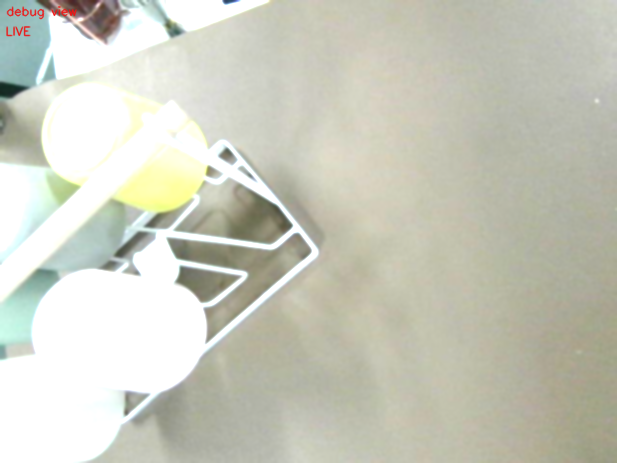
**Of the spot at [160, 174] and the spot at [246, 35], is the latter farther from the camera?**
Yes.

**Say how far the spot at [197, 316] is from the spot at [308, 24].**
~27.2 cm.

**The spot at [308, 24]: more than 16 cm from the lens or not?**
Yes.

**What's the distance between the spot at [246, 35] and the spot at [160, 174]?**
~20.0 cm.

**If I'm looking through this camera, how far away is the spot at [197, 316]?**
~29.6 cm.

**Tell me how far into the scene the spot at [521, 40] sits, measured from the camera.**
~35.5 cm.

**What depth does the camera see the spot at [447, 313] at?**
~34.3 cm.

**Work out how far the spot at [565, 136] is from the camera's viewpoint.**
~33.9 cm.

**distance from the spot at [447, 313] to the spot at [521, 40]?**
~22.4 cm.

